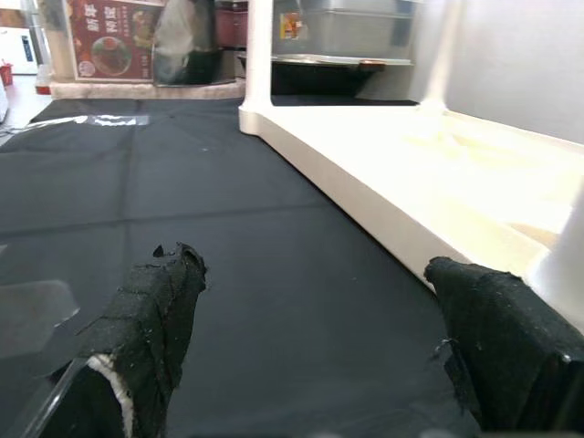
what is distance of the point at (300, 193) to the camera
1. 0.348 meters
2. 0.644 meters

1

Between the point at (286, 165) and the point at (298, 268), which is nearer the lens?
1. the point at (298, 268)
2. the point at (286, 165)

1

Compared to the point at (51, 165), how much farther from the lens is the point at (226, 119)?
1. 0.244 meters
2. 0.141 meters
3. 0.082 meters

1

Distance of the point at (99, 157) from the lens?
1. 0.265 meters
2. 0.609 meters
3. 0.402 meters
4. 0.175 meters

3

